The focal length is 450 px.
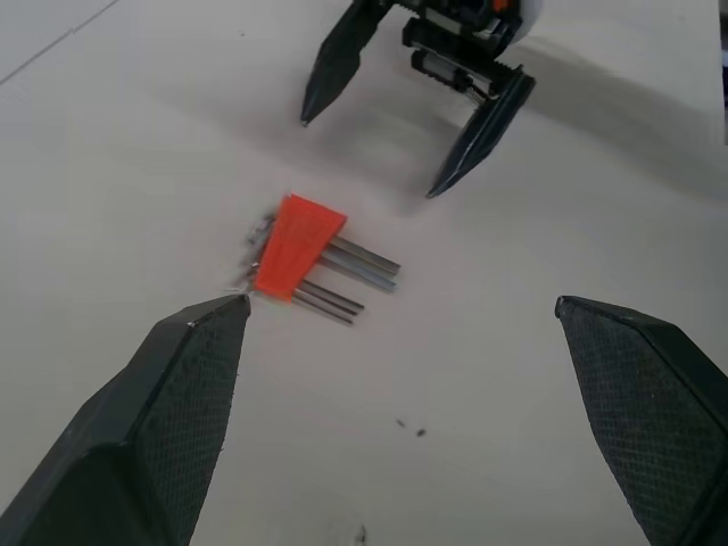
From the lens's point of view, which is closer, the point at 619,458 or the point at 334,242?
the point at 619,458

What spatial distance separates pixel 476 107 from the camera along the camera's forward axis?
258 mm

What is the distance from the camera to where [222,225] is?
0.204 m

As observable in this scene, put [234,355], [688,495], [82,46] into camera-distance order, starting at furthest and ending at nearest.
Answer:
[82,46]
[234,355]
[688,495]

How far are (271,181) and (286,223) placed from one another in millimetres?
33

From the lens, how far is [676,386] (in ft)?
0.214

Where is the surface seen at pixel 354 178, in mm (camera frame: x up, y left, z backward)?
(48, 5, -225)

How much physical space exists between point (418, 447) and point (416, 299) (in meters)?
0.063

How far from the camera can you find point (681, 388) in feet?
0.211

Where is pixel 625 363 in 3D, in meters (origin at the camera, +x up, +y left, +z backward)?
(-0.016, -0.045, -0.077)

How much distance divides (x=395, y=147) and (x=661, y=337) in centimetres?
18.5

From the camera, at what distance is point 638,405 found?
74 millimetres

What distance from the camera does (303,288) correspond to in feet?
0.630

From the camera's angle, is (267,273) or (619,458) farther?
(267,273)

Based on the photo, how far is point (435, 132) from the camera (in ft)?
0.804

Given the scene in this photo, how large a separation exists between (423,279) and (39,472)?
0.163m

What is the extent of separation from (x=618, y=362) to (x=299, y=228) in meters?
0.143

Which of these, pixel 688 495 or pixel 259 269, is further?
pixel 259 269

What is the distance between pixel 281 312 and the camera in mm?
187

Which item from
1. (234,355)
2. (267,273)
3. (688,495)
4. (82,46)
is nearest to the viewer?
(688,495)

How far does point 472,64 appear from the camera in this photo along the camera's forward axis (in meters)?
0.226

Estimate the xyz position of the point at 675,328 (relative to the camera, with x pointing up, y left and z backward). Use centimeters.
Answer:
(-0.9, -5.2, -7.4)

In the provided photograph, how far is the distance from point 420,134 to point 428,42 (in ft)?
0.150
